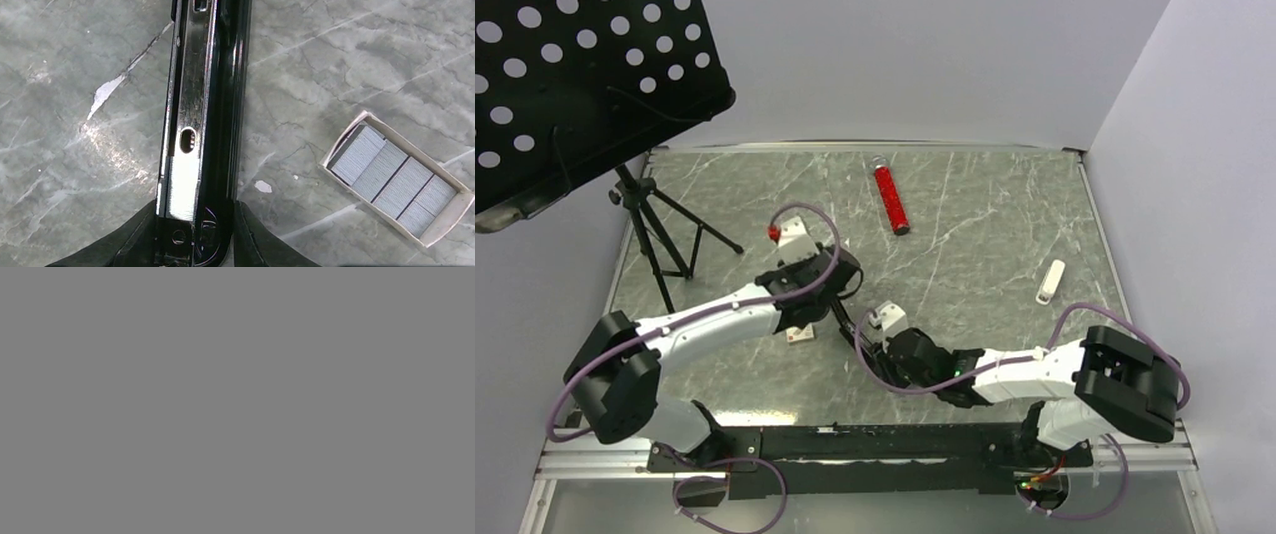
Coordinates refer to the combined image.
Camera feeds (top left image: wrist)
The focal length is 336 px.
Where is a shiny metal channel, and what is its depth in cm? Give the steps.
Location: (188, 103)
Edges: (168, 90), (208, 94)
Size in pixels = √((208 - 168)² + (94 - 90)²) = 40 px
Actual size ≈ 1.7 cm
Distance from the camera = focal length × actual size / size in pixels = 336 × 1.7 / 40 = 14.3 cm
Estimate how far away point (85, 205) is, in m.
0.164
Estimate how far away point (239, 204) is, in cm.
14.0
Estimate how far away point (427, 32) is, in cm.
14.8
